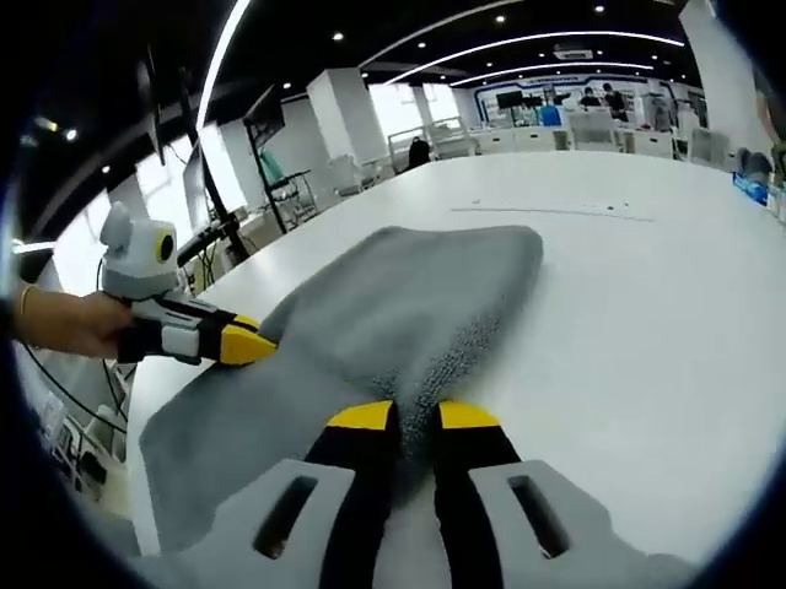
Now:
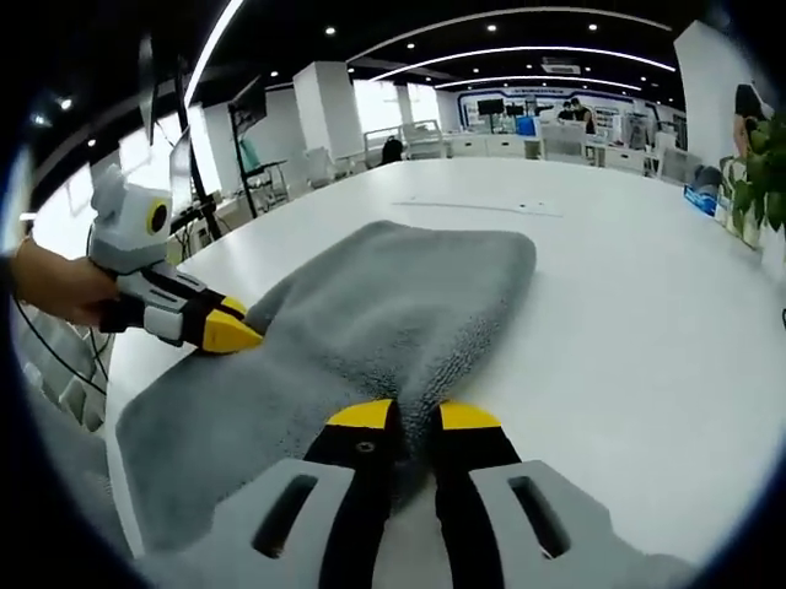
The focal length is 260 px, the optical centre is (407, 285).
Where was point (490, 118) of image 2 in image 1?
[511, 111]
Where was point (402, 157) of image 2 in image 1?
[430, 158]
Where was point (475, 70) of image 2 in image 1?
[489, 64]
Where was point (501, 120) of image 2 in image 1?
[522, 113]
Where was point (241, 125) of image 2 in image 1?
[259, 138]
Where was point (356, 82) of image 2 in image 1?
[372, 87]
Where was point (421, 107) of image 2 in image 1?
[439, 106]
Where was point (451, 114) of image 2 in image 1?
[470, 111]
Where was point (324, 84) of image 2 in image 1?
[340, 91]
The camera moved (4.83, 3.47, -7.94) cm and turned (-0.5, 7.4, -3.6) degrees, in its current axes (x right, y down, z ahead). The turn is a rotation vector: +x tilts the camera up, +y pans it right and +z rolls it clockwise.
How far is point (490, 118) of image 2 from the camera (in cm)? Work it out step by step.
Same point in image 1: (511, 111)
Lens distortion: too large to triangulate
Depth by eye ≈ 467.6 cm
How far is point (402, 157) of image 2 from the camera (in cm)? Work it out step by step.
Same point in image 1: (430, 158)
Lens distortion: too large to triangulate
Depth by eye ≈ 248.0 cm
